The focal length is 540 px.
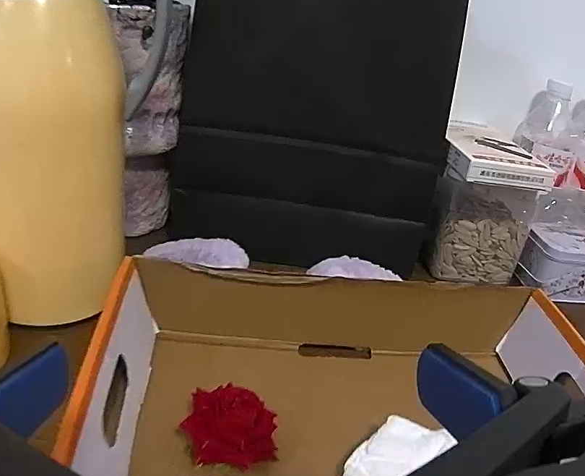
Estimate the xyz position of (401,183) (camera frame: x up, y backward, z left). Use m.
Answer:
(0.052, -0.512, -0.106)

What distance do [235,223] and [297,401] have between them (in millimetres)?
221

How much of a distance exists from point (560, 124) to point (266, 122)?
35.5 cm

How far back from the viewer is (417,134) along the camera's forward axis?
0.491m

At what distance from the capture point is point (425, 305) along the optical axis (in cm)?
40.7

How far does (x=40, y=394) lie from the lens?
4.58 inches

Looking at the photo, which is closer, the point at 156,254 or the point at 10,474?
the point at 10,474

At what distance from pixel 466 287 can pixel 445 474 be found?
353 millimetres

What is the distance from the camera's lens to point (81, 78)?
0.334 meters

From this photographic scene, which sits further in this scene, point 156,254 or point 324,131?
point 324,131

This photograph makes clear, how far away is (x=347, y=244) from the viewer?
0.537 metres

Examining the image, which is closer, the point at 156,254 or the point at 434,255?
the point at 156,254

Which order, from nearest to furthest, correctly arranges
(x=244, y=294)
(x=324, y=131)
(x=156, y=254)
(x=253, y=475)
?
(x=253, y=475) < (x=244, y=294) < (x=156, y=254) < (x=324, y=131)

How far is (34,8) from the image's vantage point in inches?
12.03

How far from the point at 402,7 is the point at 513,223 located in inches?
9.64

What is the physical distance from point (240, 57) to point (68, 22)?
0.183 metres

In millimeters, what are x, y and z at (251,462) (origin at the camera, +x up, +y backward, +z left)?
(-133, -300, 22)

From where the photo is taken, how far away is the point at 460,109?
0.597 meters

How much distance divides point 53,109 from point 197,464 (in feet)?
0.808

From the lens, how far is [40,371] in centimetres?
11.8

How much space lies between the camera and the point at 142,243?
533 mm

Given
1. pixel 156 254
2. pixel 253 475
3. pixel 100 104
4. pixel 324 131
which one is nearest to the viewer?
pixel 253 475

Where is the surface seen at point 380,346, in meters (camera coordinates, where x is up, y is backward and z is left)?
(-0.087, -0.423, -0.072)
